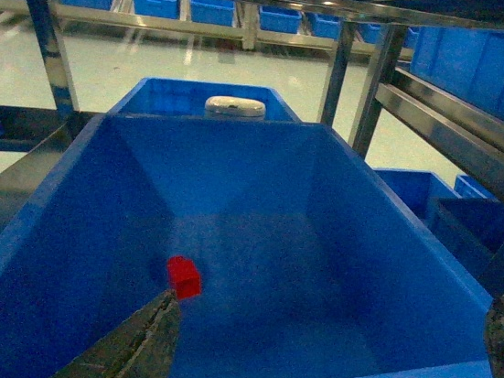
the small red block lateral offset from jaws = 0.159m left
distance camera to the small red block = 0.460m
